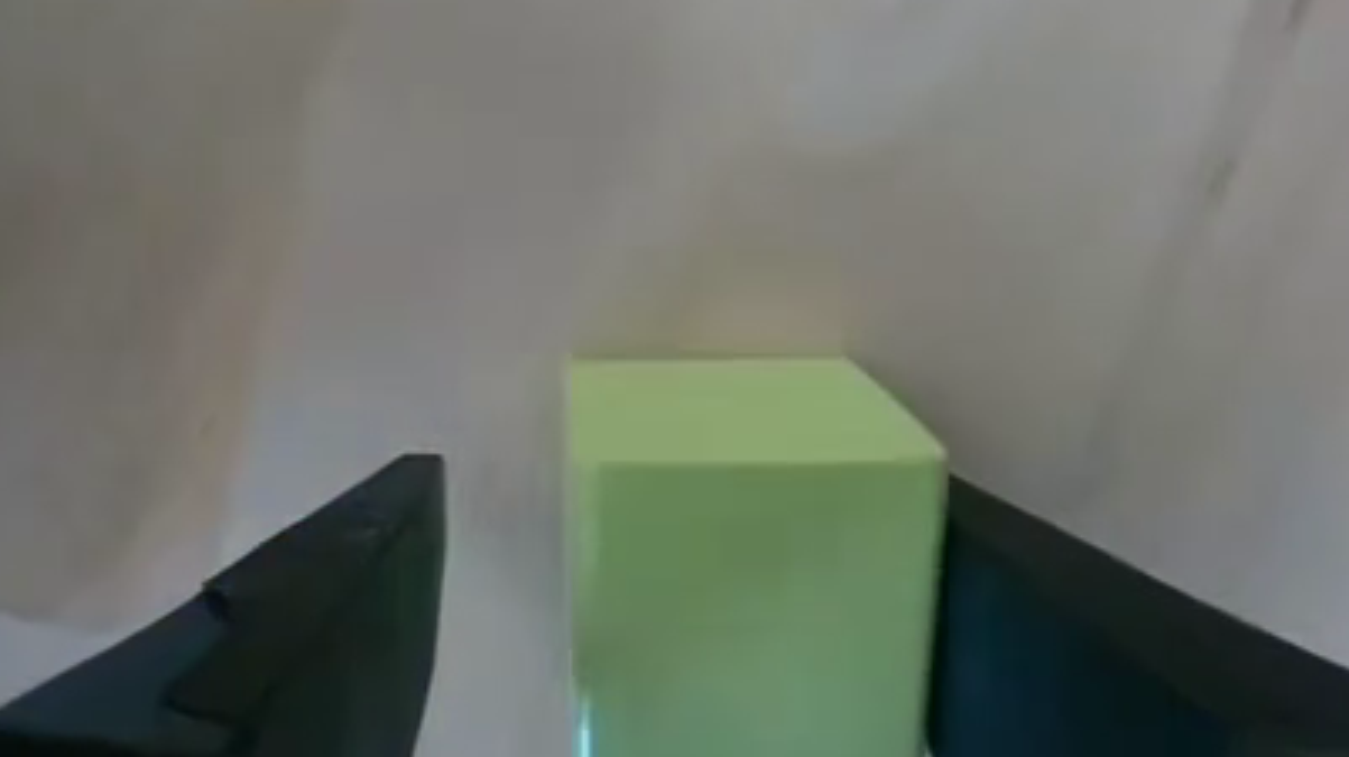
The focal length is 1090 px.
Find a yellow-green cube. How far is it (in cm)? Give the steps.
Location: (755, 469)
Edge pixels: (573, 580), (936, 580)
Size in the image = 936 − 573 = 363 px
Actual size ≈ 2.9 cm
Distance = focal length × actual size ÷ size in the image = 1090 × 2.9 ÷ 363 = 8.7 cm
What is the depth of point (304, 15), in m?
0.10
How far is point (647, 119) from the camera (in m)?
0.11
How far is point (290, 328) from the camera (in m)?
0.11
